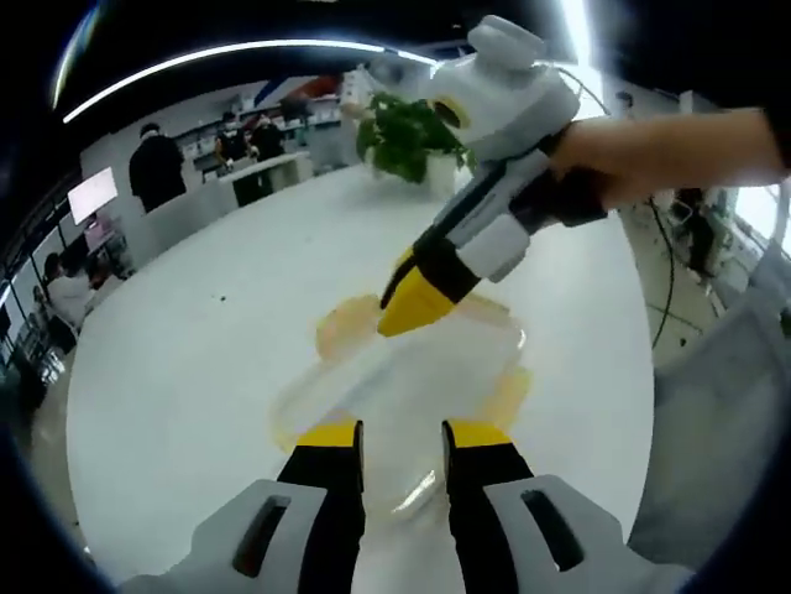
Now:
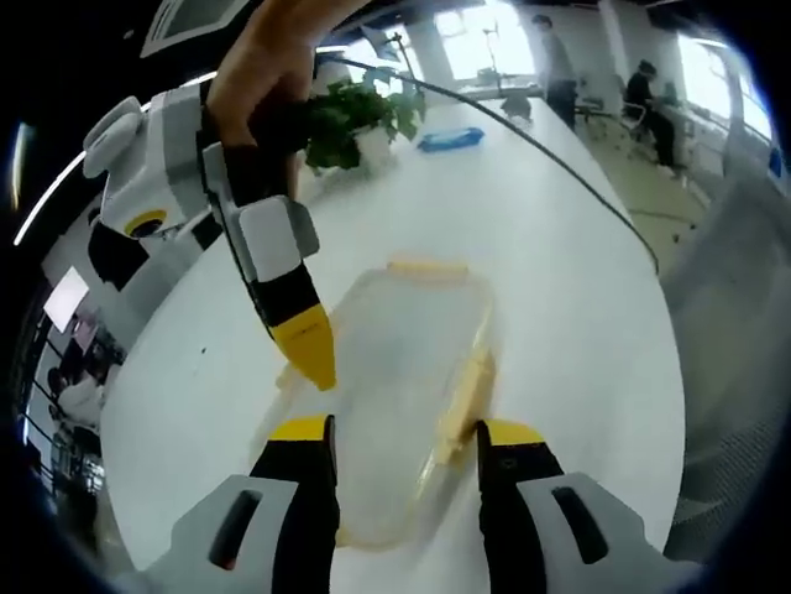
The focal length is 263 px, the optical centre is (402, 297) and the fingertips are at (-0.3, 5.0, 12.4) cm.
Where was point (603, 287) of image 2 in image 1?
[611, 361]
